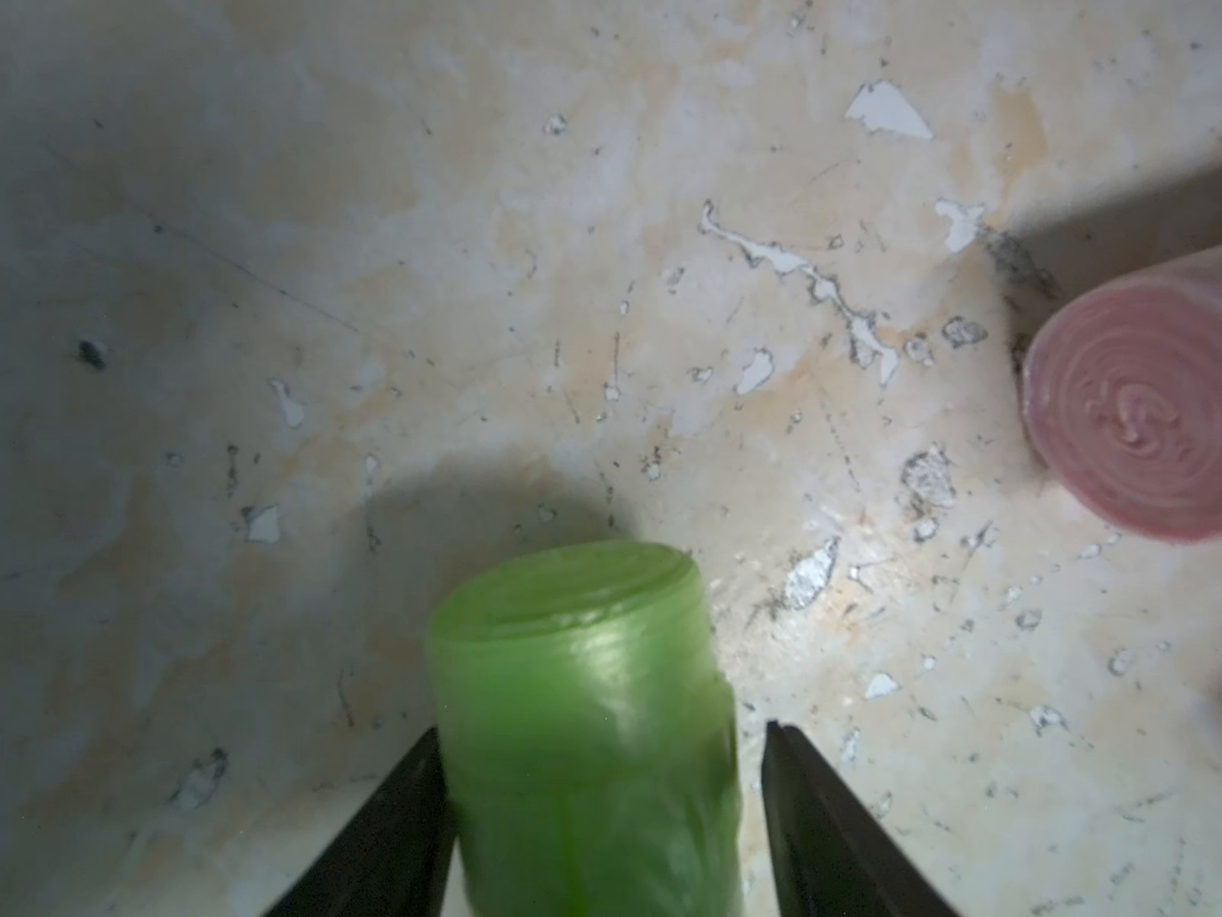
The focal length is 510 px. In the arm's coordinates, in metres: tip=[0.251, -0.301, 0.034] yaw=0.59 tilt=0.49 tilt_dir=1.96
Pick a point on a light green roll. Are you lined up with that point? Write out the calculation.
Light green roll: pixel (589, 716)
Where the gripper would land: (622, 752)
Error right in the picture ≈ -0.006 m
Error up in the picture ≈ 0.017 m
Picture right, in the arm's axes = (cos(yaw), sin(yaw)) = (cos(0.59), sin(0.59)) = (0.831, 0.556)
Picture up, in the arm's axes = (-sin(yaw), cos(yaw)) = (-0.556, 0.831)
Move = error right * picture right + error up * picture up = -0.006 * (0.831, 0.556) + 0.017 * (-0.556, 0.831) = (-0.014, 0.011) m
New position = tip + move = (0.251, -0.301) + (-0.014, 0.011) = (0.237, -0.290) m
Distance to move = sqrt((-0.014)^2 + 0.011^2) = 0.018 m
Lined up (within 0.02 m)? 0.018 < 0.02, so yes
